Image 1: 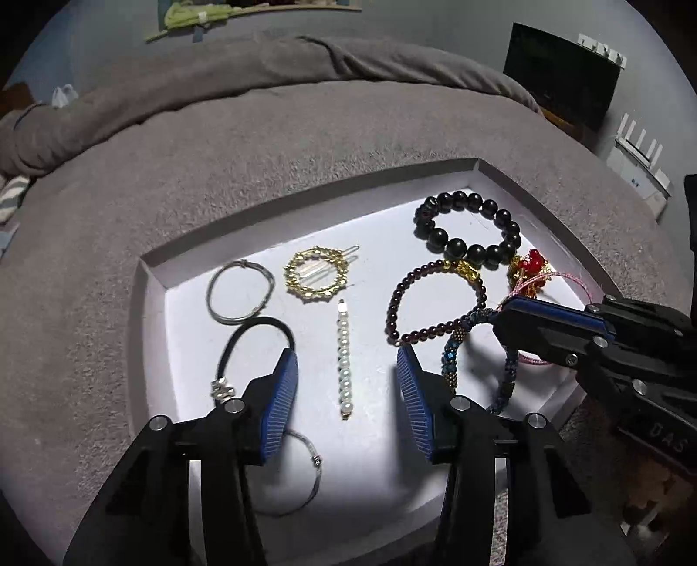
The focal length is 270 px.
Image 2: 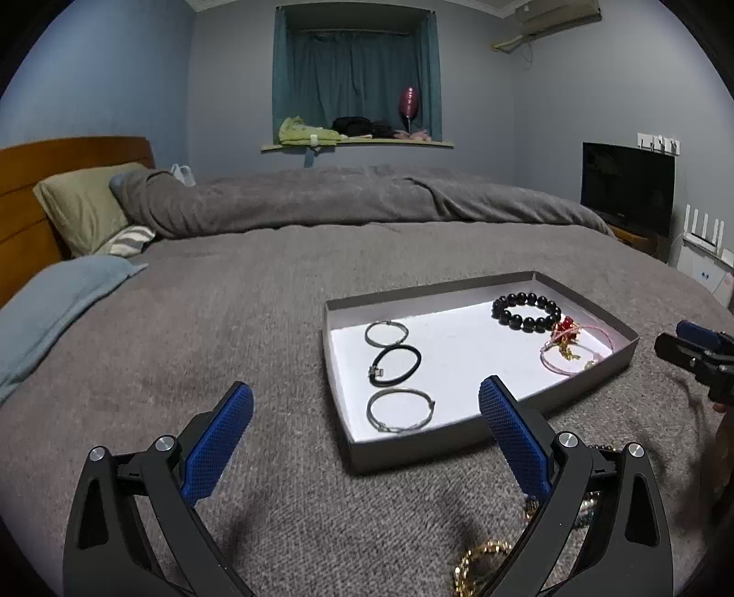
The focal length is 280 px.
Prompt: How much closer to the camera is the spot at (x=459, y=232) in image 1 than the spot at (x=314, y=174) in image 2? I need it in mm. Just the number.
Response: 922

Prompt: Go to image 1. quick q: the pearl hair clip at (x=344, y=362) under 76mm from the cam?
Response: Nope

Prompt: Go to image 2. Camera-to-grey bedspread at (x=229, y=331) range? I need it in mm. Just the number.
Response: 307

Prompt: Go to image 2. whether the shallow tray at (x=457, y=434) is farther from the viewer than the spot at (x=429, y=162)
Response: Nope

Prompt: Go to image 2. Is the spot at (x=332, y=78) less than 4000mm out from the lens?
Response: Yep

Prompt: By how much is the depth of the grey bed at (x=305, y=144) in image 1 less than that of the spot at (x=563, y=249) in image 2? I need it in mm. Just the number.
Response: 274

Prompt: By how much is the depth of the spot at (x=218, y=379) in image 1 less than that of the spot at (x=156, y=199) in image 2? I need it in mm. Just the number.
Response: 606

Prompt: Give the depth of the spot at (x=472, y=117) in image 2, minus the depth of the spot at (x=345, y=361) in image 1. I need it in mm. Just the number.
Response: 1865

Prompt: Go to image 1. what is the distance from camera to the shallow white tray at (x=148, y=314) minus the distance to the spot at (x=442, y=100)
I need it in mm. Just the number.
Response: -310

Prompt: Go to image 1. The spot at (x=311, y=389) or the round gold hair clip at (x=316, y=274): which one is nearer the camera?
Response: spot at (x=311, y=389)

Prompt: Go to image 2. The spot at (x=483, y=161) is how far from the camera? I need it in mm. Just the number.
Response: 2198

